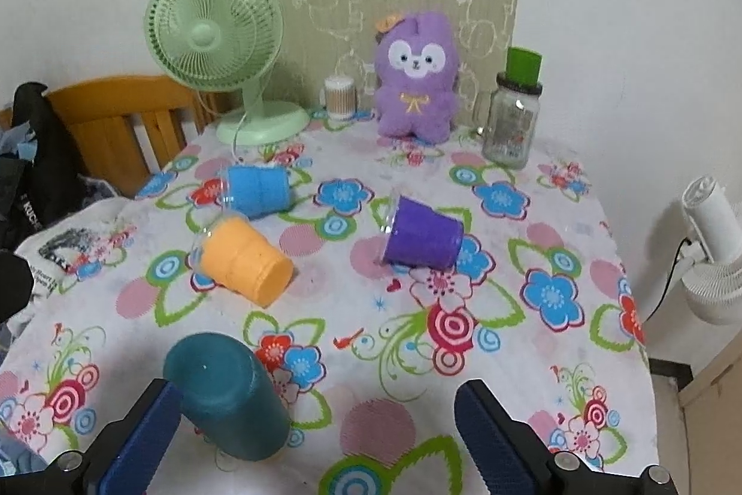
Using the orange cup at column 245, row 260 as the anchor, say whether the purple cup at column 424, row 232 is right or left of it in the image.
Right.
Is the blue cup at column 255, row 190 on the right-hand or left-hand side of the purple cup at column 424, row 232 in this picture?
Left.
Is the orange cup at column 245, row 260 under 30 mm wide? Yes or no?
No.
